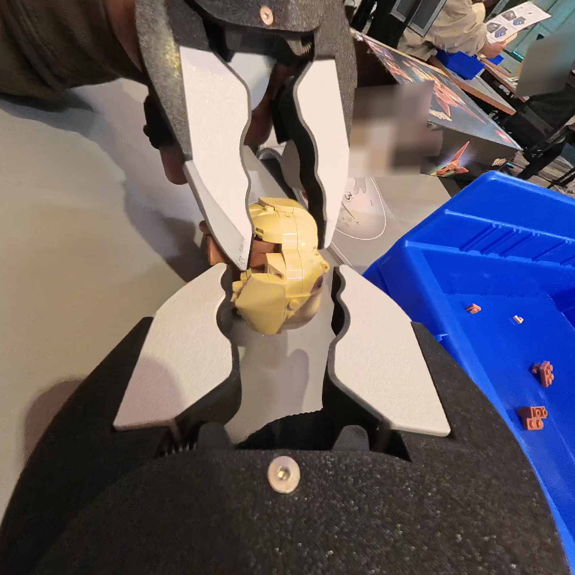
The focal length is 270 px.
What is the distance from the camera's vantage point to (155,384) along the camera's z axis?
69 millimetres

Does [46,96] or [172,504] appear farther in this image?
[46,96]

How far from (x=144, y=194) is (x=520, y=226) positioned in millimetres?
270

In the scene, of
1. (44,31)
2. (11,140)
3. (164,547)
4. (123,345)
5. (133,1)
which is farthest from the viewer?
(11,140)

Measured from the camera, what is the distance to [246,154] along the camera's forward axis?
0.940 ft

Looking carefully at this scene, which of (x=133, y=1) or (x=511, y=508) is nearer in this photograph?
(x=511, y=508)

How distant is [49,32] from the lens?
161 millimetres

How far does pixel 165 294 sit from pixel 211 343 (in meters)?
0.110

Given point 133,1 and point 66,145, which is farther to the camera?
point 66,145

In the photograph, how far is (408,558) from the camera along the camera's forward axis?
4.2 cm

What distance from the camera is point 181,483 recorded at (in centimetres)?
4.8

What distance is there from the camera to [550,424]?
0.210m

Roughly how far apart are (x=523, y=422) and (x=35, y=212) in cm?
35.8

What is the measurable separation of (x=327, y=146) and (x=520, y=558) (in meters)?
0.152

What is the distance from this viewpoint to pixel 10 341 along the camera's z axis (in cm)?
13.2

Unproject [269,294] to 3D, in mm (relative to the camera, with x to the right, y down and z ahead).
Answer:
(-9, 3, 128)

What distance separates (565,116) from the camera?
2.624 m

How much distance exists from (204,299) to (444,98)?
21.82 inches

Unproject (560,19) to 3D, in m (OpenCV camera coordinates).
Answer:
(4.865, -4.803, 4.880)

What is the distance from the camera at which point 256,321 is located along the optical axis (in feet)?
0.448

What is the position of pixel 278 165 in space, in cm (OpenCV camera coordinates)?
(-1.0, -13.5, 29.9)

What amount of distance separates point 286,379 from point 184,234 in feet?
0.425

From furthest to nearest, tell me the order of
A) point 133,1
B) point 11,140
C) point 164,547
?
point 11,140
point 133,1
point 164,547
